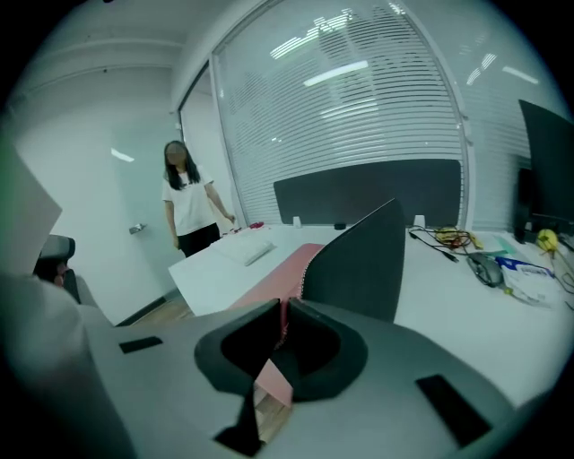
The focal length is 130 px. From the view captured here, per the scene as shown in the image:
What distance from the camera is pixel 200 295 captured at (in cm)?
31.6

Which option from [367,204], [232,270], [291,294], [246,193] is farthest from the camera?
[246,193]

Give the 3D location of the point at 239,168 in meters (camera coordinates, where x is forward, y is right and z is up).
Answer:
(0.819, -0.311, 0.418)

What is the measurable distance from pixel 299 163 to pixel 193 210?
2.792 feet

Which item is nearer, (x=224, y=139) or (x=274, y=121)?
(x=274, y=121)

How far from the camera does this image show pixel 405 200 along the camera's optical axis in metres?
0.376

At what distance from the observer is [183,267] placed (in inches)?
19.87

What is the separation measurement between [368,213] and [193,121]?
6.413 ft

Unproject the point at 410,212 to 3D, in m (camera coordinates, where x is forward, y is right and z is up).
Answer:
(0.378, 0.434, 0.068)

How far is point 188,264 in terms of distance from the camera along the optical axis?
525 millimetres

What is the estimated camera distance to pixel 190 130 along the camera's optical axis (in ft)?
3.888

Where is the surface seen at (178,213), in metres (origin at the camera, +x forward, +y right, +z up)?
(0.867, -0.824, 0.134)

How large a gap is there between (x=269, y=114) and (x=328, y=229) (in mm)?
654

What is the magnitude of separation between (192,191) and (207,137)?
2.367 ft

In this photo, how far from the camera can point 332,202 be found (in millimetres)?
542

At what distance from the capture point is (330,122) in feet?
1.461

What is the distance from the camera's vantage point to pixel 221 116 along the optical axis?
0.726 m

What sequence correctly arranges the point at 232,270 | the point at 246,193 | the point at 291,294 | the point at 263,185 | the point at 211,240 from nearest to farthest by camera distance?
the point at 291,294
the point at 232,270
the point at 263,185
the point at 246,193
the point at 211,240

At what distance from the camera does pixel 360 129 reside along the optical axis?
400 mm

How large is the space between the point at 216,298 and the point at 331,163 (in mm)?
617

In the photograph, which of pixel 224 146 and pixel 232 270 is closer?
pixel 232 270

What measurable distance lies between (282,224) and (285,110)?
593mm

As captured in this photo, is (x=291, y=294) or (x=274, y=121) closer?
(x=291, y=294)
